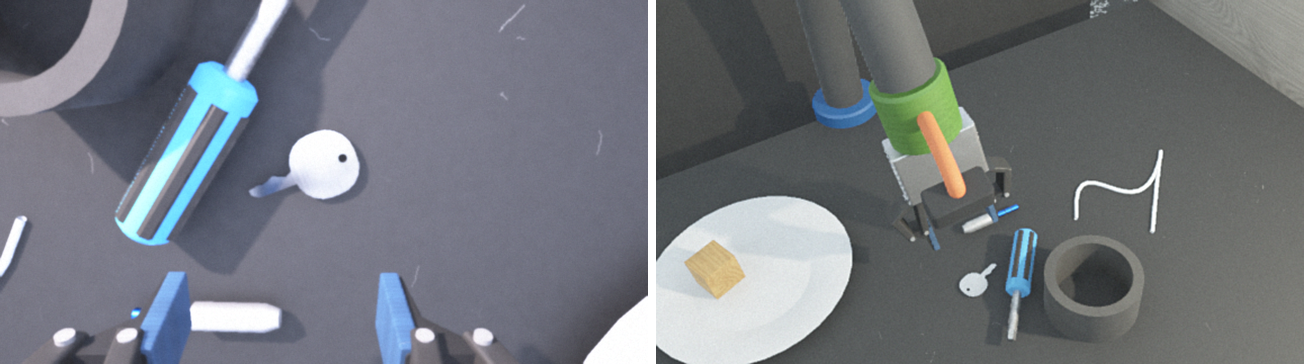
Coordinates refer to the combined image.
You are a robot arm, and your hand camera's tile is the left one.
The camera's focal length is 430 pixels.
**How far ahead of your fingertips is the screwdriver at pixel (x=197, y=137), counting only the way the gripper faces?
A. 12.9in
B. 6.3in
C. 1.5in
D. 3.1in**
C. 1.5in

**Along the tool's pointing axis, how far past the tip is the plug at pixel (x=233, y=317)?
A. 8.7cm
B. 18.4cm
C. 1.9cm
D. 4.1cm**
D. 4.1cm

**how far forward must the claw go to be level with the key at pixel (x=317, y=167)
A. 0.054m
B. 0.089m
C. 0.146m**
A. 0.054m

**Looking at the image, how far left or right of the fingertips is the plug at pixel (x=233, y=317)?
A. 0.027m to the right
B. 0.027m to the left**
B. 0.027m to the left

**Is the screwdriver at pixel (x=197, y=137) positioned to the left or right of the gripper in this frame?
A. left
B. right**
A. left

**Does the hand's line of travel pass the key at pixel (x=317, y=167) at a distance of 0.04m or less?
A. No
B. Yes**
B. Yes

